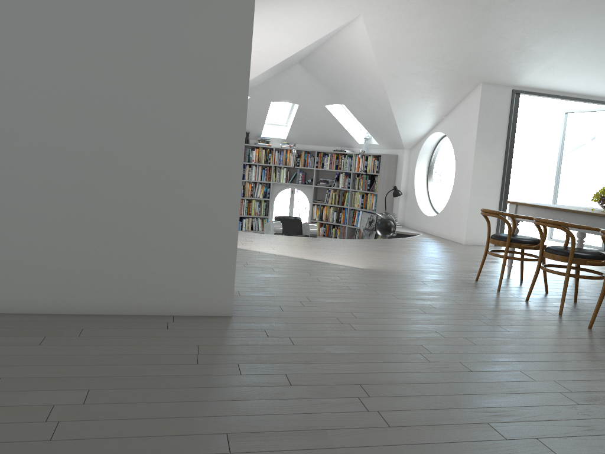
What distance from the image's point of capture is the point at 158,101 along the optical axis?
3.11 m

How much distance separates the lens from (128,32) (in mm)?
3031

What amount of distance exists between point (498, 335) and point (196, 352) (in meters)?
1.96

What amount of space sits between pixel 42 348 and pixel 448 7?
567 cm

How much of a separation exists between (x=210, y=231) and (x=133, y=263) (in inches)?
19.6

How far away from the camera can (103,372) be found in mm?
2342

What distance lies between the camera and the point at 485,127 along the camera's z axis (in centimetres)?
791

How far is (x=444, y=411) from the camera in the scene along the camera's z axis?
2236 mm

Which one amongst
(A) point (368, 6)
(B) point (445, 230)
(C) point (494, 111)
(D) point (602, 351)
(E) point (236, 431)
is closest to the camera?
(E) point (236, 431)

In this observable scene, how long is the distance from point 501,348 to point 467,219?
5.07 metres

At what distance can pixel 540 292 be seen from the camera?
490 centimetres

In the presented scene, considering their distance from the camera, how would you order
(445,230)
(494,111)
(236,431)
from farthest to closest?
(445,230) → (494,111) → (236,431)

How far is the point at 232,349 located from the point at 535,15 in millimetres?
5764

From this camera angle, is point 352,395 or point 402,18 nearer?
point 352,395

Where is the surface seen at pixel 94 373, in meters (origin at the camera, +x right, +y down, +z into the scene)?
(-0.92, 0.72, 2.32)

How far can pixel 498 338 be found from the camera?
3.34 meters

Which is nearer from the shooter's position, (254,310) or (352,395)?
(352,395)

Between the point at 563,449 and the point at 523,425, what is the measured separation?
19cm

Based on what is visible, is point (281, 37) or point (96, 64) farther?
point (281, 37)

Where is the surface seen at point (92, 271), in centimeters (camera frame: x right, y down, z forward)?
(-125, 36, 312)

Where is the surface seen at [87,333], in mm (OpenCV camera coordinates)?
(-1160, 656, 2820)

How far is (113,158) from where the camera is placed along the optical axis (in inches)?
121

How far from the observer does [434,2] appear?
20.1 feet
